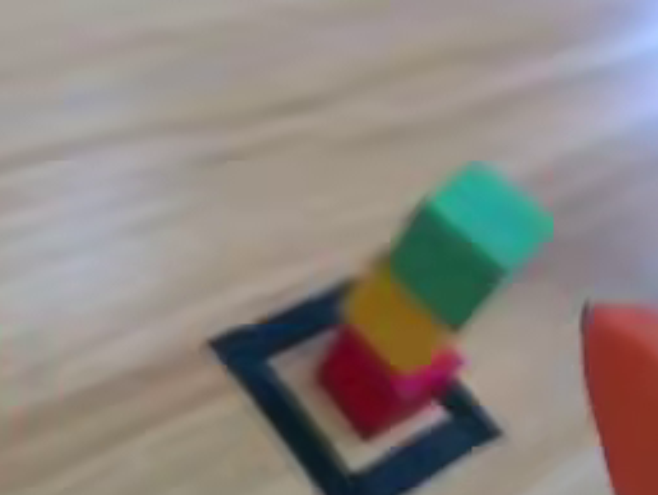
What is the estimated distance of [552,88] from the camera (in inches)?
26.48

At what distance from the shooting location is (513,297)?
530mm

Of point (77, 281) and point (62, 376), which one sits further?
point (77, 281)

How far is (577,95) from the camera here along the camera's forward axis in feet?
2.225

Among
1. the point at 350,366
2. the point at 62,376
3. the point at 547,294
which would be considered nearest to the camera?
the point at 62,376

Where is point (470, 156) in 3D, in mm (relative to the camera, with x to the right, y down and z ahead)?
(81, -52, 595)

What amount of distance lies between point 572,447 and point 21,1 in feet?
1.214

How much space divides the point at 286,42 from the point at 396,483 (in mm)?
289

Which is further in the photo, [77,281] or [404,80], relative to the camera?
[404,80]

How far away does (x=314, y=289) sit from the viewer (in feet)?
1.588

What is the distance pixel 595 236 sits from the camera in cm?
58.8

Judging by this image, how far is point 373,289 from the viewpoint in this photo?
0.399 m

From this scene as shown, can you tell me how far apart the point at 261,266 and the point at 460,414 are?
11.5 cm

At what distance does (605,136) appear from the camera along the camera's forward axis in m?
0.659

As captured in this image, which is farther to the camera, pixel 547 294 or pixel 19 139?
pixel 547 294

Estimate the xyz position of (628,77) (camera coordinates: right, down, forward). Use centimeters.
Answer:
(20.4, -11.6, 71.6)

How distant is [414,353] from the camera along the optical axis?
0.402 meters

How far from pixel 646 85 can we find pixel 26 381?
1.623 feet

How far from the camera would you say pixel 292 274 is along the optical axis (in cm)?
48.5

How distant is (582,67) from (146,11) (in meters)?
0.302

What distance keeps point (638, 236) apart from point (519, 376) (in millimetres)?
154

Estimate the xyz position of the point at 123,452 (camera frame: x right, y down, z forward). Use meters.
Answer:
(-0.081, 0.082, 0.390)

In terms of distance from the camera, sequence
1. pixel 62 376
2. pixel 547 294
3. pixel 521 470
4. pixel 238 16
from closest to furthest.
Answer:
pixel 62 376
pixel 521 470
pixel 547 294
pixel 238 16
